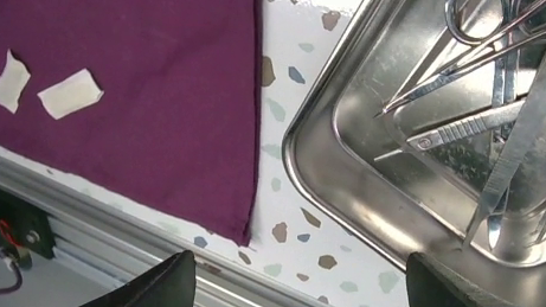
For someone behind the camera facing the same way, is the scissors @ (455, 66) on their right-hand side?
Answer:
Yes.
To tow the scissors @ (455, 66) closer to the centre of the photo, which side of it should the rope be tied to, right or left?
Answer:
Left.
